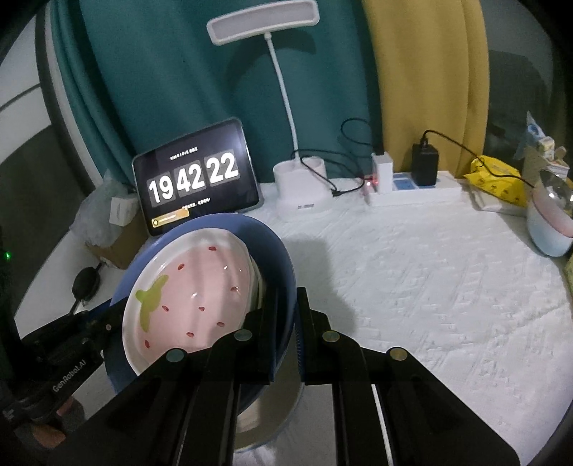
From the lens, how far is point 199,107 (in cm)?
38.3

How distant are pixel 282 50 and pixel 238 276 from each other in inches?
13.29

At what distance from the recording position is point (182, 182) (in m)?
0.387

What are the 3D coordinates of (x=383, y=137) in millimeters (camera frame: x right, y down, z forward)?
(183, -175, 345)

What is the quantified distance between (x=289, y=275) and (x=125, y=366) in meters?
0.145

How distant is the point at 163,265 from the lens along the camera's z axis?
0.171 metres

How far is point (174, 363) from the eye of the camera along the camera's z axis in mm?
62

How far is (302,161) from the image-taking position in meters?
0.362

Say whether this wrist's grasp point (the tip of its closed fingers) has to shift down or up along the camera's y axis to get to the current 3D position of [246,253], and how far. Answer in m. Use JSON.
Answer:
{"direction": "up", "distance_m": 0.024}

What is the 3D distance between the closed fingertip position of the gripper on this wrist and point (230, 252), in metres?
0.055

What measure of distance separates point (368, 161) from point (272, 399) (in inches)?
16.58

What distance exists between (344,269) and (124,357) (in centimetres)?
26.1

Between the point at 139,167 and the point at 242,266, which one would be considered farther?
the point at 139,167

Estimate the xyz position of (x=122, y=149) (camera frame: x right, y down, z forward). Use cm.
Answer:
(-42.1, -22.0, 43.1)

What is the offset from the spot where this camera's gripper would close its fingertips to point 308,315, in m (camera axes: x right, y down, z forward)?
(0.010, 0.001, -0.035)

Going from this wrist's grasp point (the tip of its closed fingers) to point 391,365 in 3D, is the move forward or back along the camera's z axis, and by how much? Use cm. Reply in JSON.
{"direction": "back", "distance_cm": 6.9}

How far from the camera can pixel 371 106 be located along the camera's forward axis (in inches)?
13.44

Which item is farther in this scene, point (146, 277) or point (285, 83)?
point (285, 83)

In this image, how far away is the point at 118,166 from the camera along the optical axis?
43.6 cm

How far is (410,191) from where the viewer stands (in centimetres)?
32.5

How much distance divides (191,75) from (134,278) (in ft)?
1.315

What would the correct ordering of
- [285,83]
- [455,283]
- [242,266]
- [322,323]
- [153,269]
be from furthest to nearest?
1. [285,83]
2. [455,283]
3. [153,269]
4. [242,266]
5. [322,323]

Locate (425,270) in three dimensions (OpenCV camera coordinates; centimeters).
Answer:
(18.1, 4.8, 23.7)

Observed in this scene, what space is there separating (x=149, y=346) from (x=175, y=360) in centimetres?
10.0

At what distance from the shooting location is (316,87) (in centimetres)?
31.3

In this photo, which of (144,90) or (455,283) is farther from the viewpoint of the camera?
(144,90)

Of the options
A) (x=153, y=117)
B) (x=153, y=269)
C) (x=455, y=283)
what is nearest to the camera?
(x=153, y=269)
